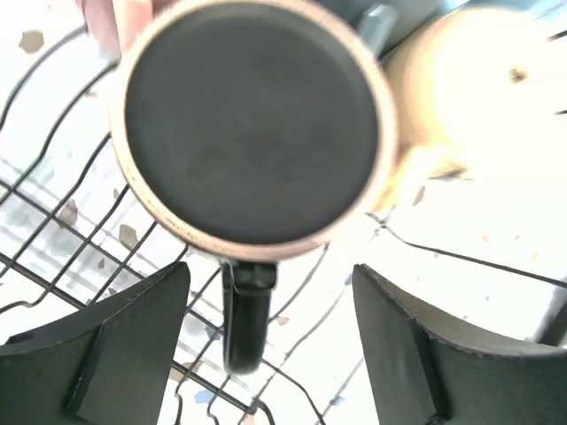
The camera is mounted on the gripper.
**For the dark round cup @ 252,119 and the spot at pixel 322,316, which is farther from the camera?
Options: the spot at pixel 322,316 | the dark round cup @ 252,119**
the spot at pixel 322,316

**For the spot at pixel 409,150 and the spot at pixel 229,221, which is farther from the camera?
Options: the spot at pixel 409,150 | the spot at pixel 229,221**
the spot at pixel 409,150

**For the spot at pixel 525,412 and the spot at pixel 264,248, which is farther from the camera?
Options: the spot at pixel 264,248 | the spot at pixel 525,412**
the spot at pixel 264,248

**For the spot at pixel 182,54 and the spot at pixel 341,390, which is farther from the camera?
Options: the spot at pixel 341,390 | the spot at pixel 182,54**
the spot at pixel 341,390

